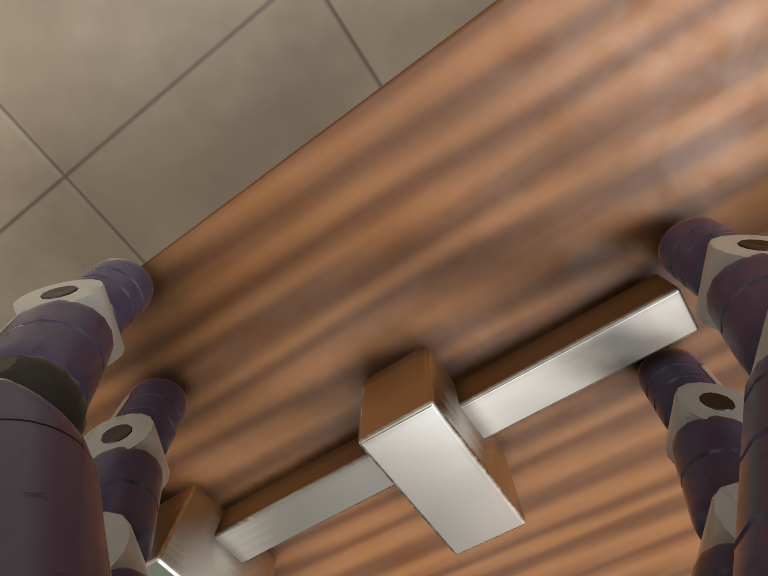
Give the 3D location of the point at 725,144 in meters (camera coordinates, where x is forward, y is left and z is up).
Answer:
(0.181, -0.133, 0.056)

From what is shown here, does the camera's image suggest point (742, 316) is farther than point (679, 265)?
No

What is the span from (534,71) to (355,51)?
0.73 metres

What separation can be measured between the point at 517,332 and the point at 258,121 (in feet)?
2.57

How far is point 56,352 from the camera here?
11.9 cm

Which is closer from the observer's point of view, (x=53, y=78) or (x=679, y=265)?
(x=679, y=265)

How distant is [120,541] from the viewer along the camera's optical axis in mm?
130

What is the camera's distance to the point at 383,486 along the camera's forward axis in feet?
0.74

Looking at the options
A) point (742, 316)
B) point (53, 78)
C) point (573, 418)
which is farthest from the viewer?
point (53, 78)

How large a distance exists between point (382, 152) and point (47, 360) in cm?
12.9

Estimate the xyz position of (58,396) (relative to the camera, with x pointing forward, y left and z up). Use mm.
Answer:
(108, 76, -25)

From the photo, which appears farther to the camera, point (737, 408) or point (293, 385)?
point (293, 385)

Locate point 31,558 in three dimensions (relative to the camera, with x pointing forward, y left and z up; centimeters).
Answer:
(6.0, 4.6, -3.5)

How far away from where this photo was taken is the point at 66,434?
0.09 meters

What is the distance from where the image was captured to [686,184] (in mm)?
187

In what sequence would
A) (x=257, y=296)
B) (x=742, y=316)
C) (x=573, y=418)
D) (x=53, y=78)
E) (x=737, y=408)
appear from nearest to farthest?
(x=742, y=316) → (x=737, y=408) → (x=257, y=296) → (x=573, y=418) → (x=53, y=78)

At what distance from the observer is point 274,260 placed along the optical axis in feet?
0.66

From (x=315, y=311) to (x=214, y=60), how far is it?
78.8 cm

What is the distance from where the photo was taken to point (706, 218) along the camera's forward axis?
0.18 m

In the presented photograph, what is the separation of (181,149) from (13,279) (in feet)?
1.59

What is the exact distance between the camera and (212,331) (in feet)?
0.71

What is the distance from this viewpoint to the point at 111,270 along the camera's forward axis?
0.582 feet

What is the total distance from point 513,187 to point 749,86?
9.2 cm
